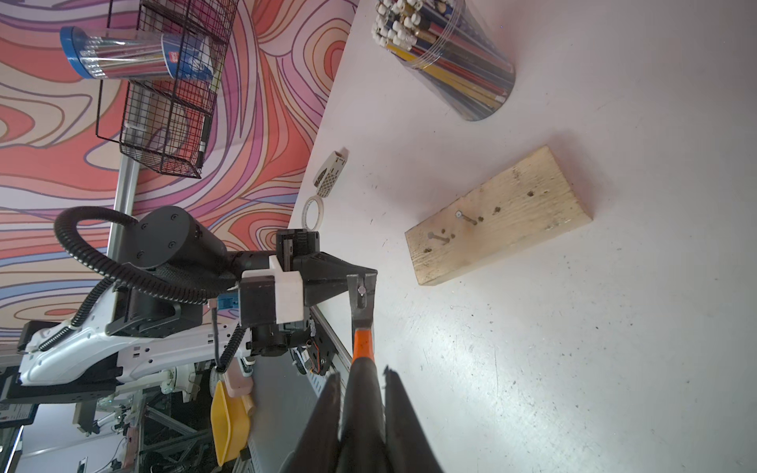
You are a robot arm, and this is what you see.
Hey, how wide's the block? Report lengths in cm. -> 8.5 cm
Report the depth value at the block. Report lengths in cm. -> 30.5 cm
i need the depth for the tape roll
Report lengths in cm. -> 67.9 cm
